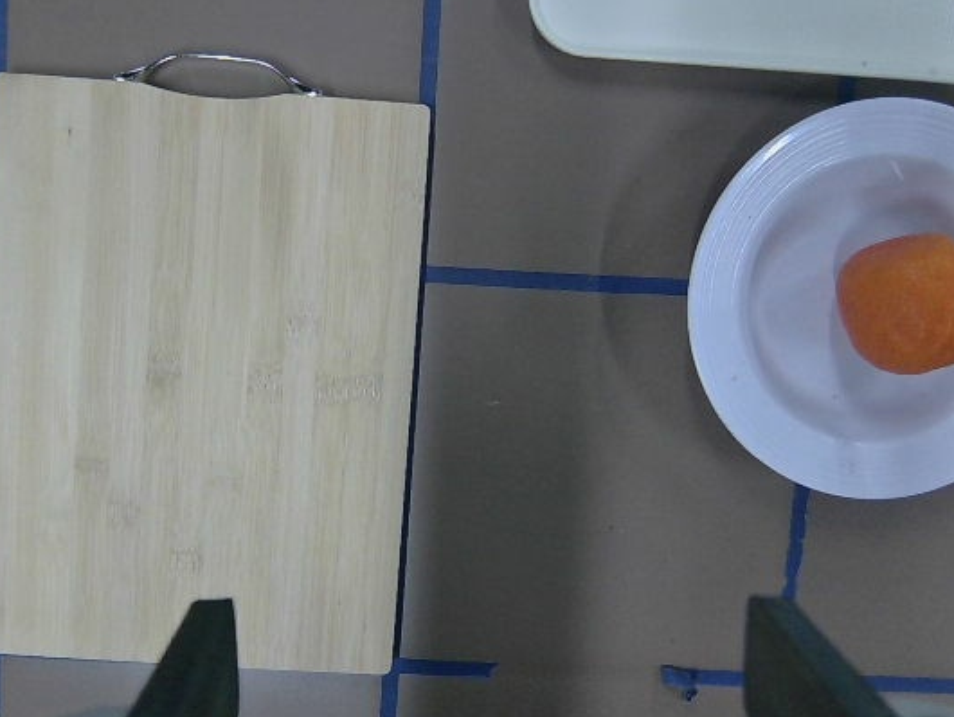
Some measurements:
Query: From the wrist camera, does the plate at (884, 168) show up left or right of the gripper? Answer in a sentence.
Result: Compared with the jaws, the plate at (884, 168) is off to the right.
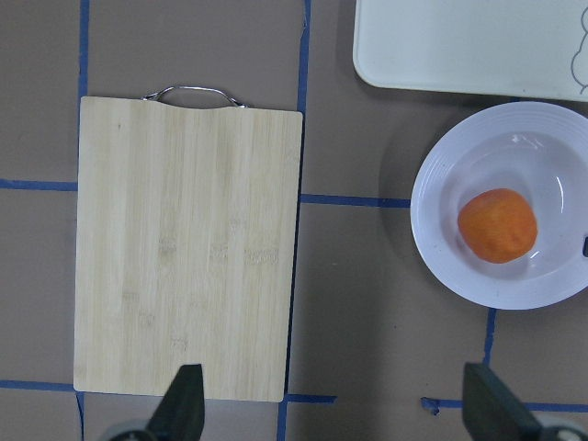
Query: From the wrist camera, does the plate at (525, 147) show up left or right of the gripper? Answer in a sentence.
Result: Compared with the jaws, the plate at (525, 147) is off to the right.
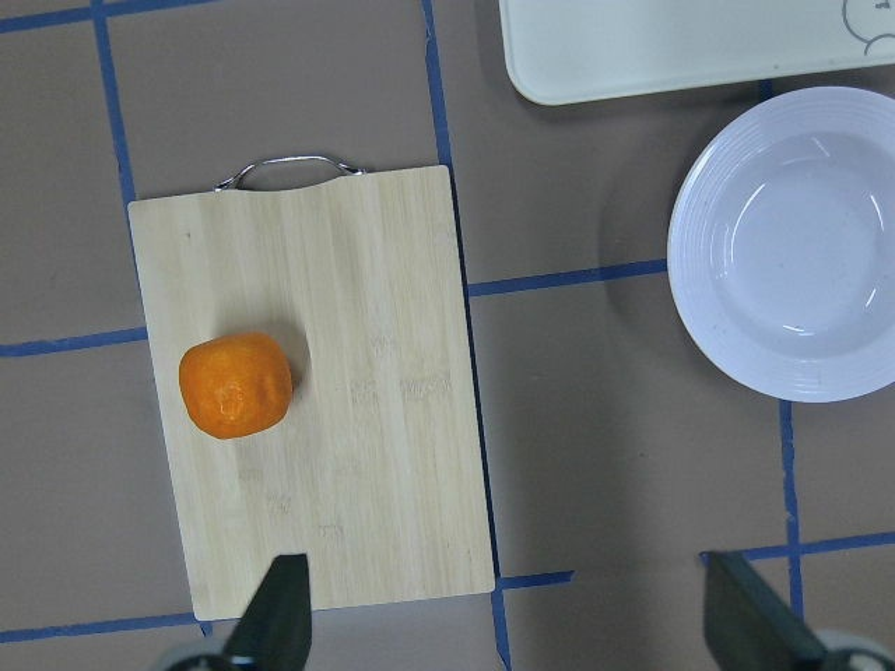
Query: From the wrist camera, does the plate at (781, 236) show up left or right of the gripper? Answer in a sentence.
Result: Compared with the jaws, the plate at (781, 236) is off to the right.
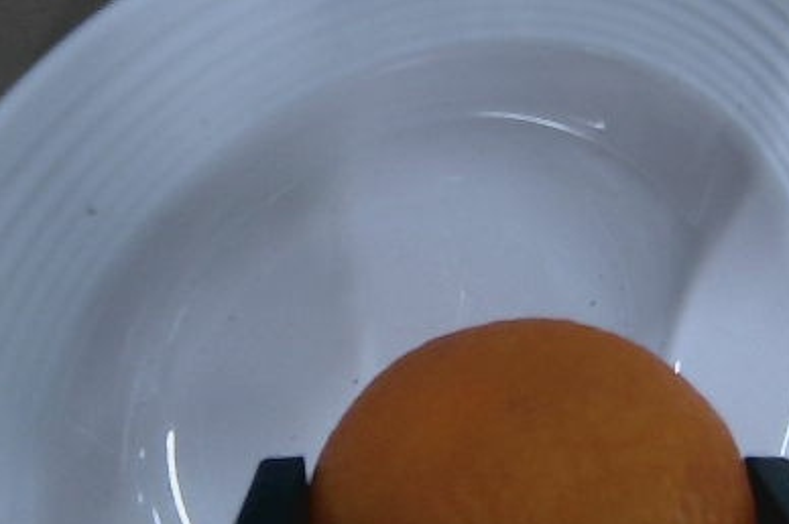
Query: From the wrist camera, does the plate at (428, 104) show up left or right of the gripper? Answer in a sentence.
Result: Compared with the jaws, the plate at (428, 104) is off to the left.
